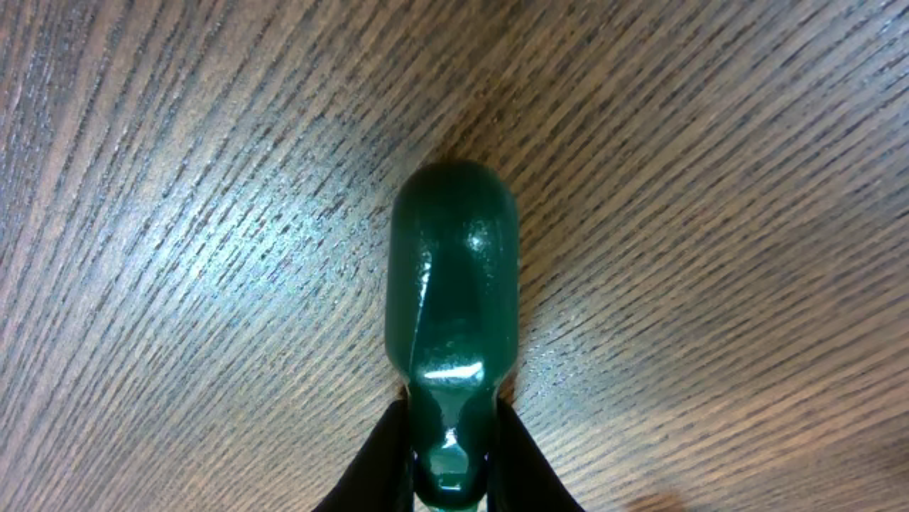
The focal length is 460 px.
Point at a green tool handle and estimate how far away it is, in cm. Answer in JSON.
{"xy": [455, 270], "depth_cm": 5.9}
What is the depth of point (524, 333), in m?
0.085
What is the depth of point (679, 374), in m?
0.088
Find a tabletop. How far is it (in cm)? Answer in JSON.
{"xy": [169, 214], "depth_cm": 7.7}
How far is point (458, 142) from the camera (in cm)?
6.7
